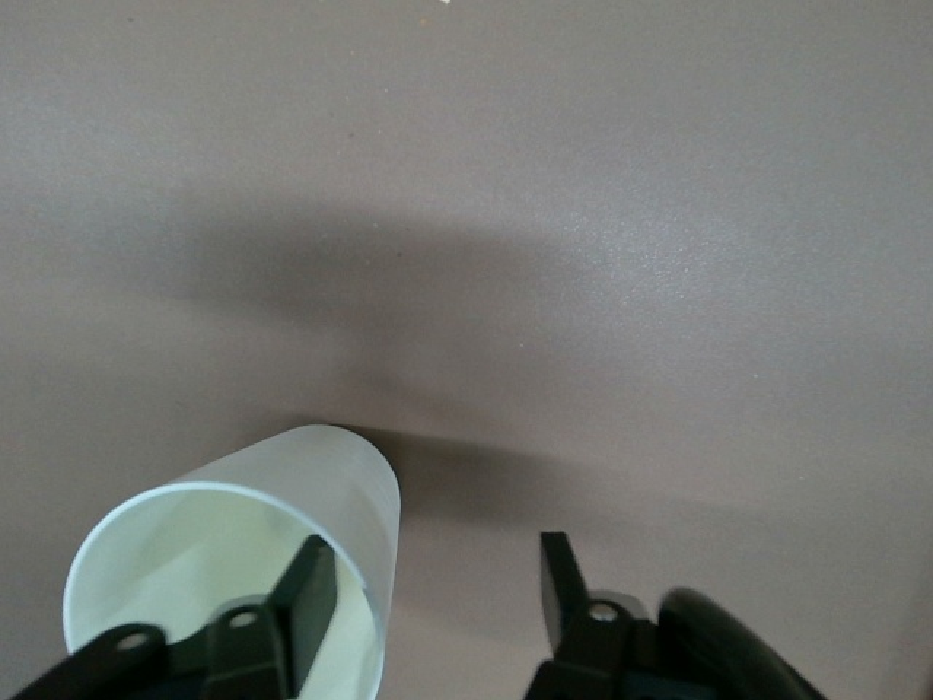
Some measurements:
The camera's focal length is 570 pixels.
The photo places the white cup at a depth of 181 mm.
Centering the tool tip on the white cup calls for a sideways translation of 74 mm to the left.
